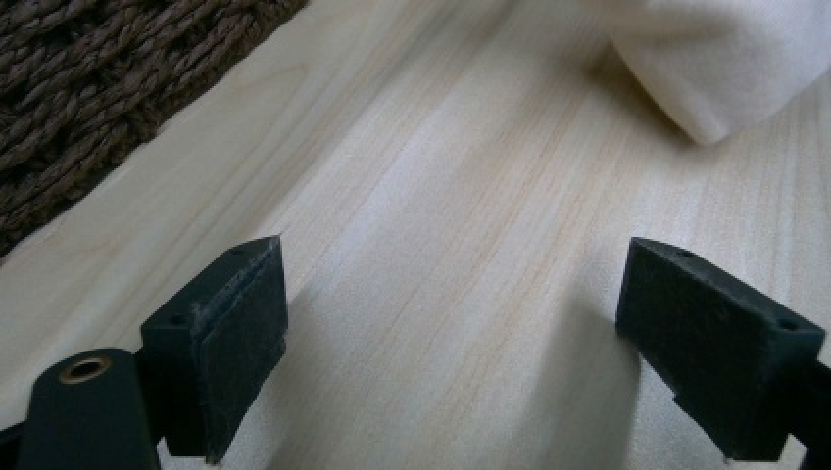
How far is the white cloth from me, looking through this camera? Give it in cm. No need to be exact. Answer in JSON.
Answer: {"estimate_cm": 11}
